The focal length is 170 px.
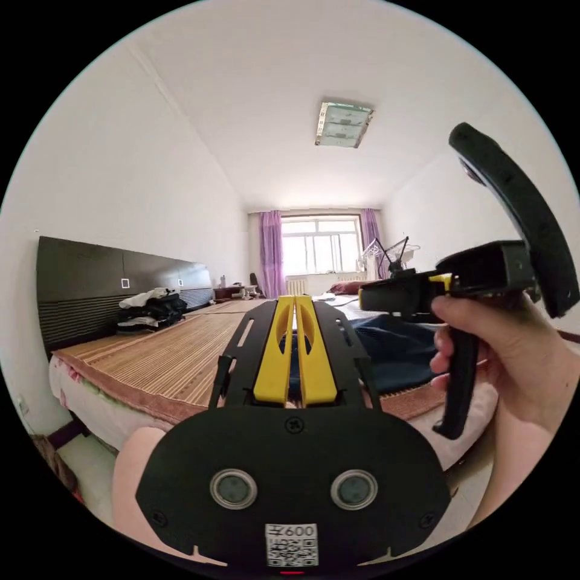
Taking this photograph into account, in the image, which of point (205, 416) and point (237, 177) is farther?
point (237, 177)

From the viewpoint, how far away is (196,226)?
2448 millimetres

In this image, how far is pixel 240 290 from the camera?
9.914ft

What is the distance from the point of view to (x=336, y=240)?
547.6cm

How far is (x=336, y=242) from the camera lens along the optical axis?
215.64 inches

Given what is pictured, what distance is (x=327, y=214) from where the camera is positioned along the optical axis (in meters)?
5.291

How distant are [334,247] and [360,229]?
1128 mm

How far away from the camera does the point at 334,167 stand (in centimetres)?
316.0

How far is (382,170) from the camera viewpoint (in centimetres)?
303.8

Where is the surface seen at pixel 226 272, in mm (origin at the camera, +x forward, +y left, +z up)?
(3658, 1472, 506)

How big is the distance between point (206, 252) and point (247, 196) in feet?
8.523

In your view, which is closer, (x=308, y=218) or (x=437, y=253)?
(x=437, y=253)

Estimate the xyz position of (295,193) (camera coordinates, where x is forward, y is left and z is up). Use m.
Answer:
(4.315, -0.115, 2.874)

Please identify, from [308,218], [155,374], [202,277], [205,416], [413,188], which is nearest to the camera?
[205,416]

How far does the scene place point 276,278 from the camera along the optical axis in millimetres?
5377

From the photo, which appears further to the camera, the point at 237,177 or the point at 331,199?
the point at 331,199

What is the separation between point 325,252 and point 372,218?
2.063 metres

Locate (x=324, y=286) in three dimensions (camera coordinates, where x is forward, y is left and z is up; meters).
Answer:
(5.426, -1.046, 0.279)

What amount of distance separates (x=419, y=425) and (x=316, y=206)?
5.891 meters

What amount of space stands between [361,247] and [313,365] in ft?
19.389

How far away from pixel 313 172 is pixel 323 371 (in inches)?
173.98

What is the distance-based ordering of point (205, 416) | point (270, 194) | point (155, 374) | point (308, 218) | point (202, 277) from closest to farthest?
point (205, 416) < point (155, 374) < point (202, 277) < point (270, 194) < point (308, 218)

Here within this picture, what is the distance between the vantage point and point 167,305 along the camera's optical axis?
3.282ft
